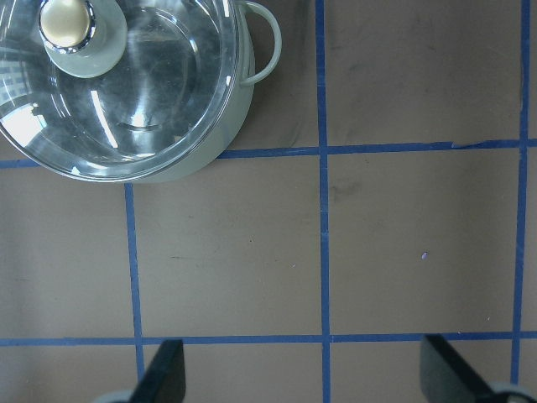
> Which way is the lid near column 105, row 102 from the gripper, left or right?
Left
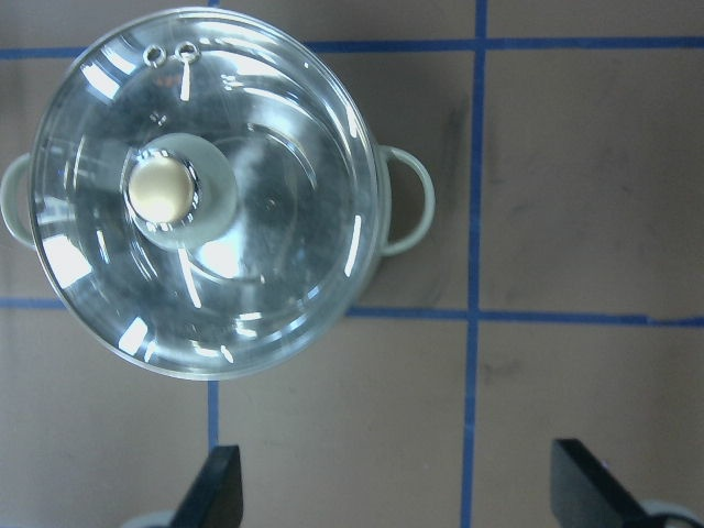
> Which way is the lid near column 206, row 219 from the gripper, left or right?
Left
